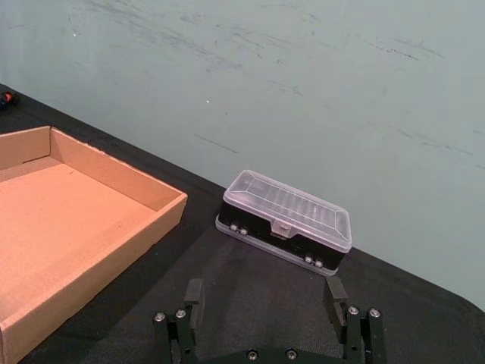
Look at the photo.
Query: Check the length of the box at x=297, y=227. A rough figure will do.
Result: 15cm
Query: i need the depth for the box at x=297, y=227
A rough figure will do.
Result: 34cm
